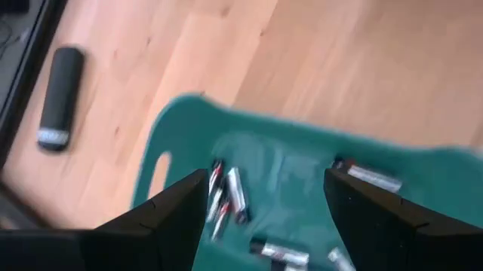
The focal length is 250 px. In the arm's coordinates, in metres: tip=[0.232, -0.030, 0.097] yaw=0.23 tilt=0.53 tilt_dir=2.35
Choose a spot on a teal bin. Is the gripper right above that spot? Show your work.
Teal bin: at (282, 150)
Spot straight below the gripper: (293, 171)
Offset right in the picture ≈ -0.009 m
Offset up in the picture ≈ 0.019 m
Picture right, in the arm's axes = (cos(yaw), sin(yaw)) = (cos(0.23), sin(0.23)) = (0.974, 0.228)
Picture up, in the arm's axes = (-sin(yaw), cos(yaw)) = (-0.228, 0.974)
Move = offset right * picture right + offset up * picture up = -0.009 * (0.974, 0.228) + 0.019 * (-0.228, 0.974) = (-0.013, 0.016) m
Goal = tip + move = (0.232, -0.030) + (-0.013, 0.016) = (0.219, -0.014) m
Length of the move = sqrt((-0.013)^2 + 0.016^2) = 0.021 m
Lined up (within 0.02 m)? 0.021 >= 0.02, so no
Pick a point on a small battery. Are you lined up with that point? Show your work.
Small battery: at (385, 181)
Spot straight below the gripper: (293, 171)
Offset right in the picture ≈ 0.072 m
Offset up in the picture ≈ -0.008 m
Picture right, in the arm's axes = (cos(yaw), sin(yaw)) = (cos(0.23), sin(0.23)) = (0.974, 0.228)
Picture up, in the arm's axes = (-sin(yaw), cos(yaw)) = (-0.228, 0.974)
Move = offset right * picture right + offset up * picture up = 0.072 * (0.974, 0.228) + (-0.008) * (-0.228, 0.974) = (0.072, 0.009) m
Goal = tip + move = (0.232, -0.030) + (0.072, 0.009) = (0.304, -0.021) m
Length of the move = sqrt(0.072^2 + 0.009^2) = 0.073 m
Lined up (within 0.02 m)? 0.073 >= 0.02, so no
